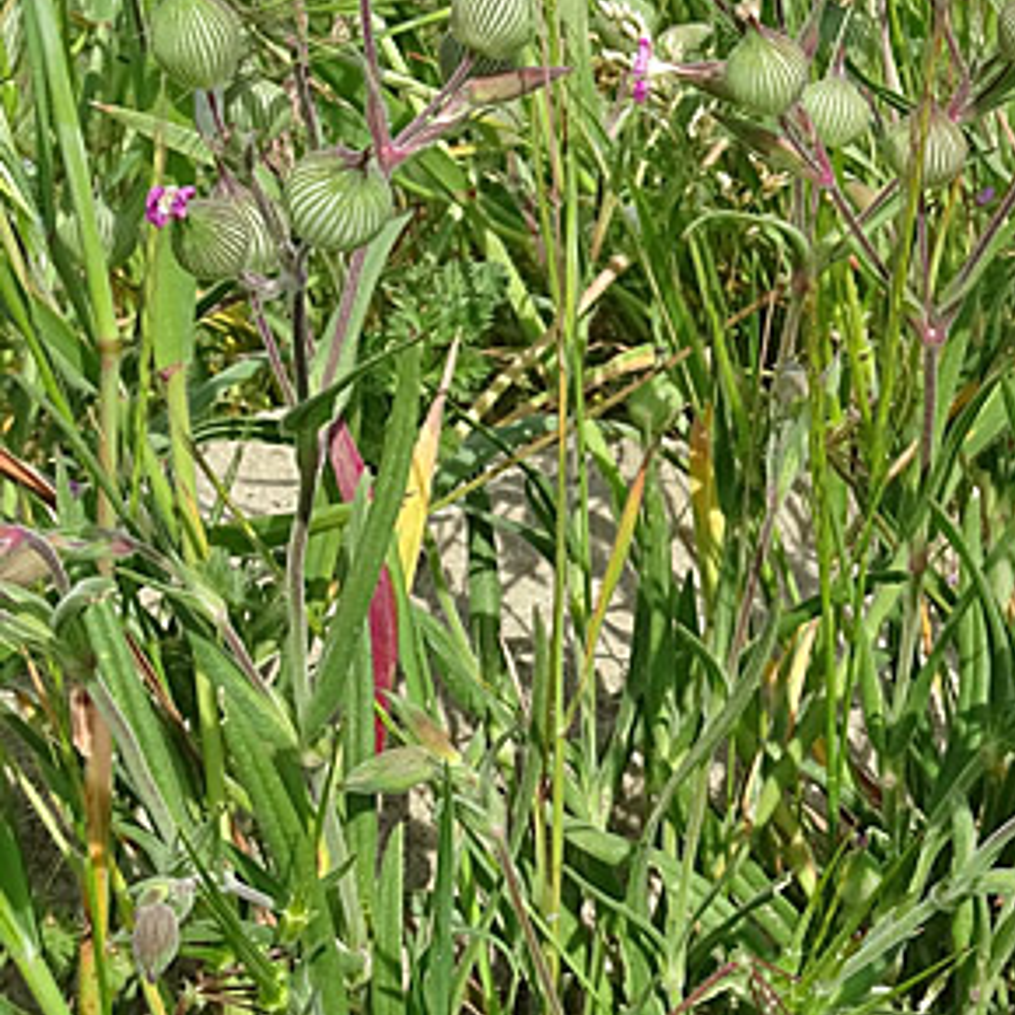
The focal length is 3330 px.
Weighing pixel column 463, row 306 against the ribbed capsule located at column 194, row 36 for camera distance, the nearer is the ribbed capsule located at column 194, row 36.
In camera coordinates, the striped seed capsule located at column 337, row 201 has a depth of 47.1 cm.
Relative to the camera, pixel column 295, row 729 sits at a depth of 49.2 cm.
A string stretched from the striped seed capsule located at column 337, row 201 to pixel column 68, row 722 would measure 11.6 cm.
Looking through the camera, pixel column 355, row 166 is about 47.5 cm away.
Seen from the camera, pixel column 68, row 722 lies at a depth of 53.1 cm.
